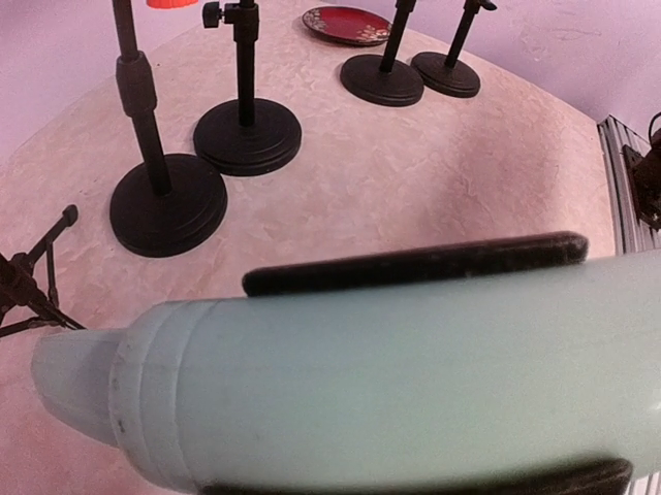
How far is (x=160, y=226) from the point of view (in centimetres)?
27.7

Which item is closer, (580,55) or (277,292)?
(277,292)

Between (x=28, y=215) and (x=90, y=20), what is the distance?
0.258 metres

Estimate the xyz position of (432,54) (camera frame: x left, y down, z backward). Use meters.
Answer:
(-0.160, -0.308, -0.509)

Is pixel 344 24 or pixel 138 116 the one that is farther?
pixel 344 24

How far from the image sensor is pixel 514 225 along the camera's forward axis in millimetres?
349

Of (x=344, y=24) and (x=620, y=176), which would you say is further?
(x=344, y=24)

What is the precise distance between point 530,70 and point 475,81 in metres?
0.252

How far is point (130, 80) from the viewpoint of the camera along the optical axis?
0.615ft

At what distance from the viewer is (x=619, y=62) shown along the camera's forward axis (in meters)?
0.483

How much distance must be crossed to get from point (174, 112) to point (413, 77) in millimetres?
313

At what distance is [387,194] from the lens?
346 mm

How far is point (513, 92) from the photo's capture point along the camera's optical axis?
52.1cm

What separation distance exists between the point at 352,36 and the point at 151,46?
12.54 inches

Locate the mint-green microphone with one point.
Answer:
[310,392]

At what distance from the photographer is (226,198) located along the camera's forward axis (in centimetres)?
31.4

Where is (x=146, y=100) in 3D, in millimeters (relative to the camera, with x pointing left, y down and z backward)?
(122, -97, -205)

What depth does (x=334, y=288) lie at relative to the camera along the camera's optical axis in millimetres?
68
